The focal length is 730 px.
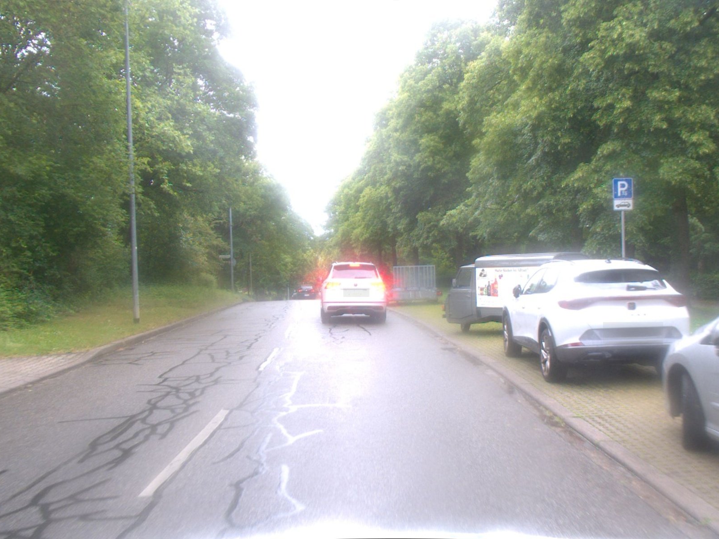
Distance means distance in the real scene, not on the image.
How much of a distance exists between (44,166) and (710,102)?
15.6 meters

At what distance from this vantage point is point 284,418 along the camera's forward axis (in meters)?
7.42

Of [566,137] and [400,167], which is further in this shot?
[400,167]

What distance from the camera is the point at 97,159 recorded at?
67.5ft

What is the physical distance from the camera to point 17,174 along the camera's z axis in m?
17.4

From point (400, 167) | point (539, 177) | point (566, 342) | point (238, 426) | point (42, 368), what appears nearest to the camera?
point (238, 426)

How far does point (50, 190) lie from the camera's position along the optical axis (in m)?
18.7

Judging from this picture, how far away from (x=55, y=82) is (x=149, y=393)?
35.2 feet

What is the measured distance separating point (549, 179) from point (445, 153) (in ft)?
76.1

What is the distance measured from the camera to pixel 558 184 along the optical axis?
18132 mm

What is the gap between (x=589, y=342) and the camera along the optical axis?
8617 mm

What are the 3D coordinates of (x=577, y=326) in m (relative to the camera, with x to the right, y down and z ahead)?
(2.66, 0.66, 8.72)

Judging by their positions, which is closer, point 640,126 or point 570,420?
point 570,420

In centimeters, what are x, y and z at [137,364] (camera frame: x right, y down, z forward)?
(-381, 155, 1268)

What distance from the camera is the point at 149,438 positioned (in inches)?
269

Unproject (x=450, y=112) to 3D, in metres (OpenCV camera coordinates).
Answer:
(5.12, -8.48, 40.71)

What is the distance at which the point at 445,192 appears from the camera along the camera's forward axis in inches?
1639

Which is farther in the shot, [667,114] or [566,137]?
[566,137]

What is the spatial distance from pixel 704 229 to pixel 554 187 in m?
18.3

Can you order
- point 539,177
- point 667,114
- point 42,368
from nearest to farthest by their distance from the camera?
1. point 42,368
2. point 667,114
3. point 539,177

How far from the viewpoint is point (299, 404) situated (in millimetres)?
8165

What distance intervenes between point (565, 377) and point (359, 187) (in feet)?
156

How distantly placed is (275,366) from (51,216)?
12.4 m
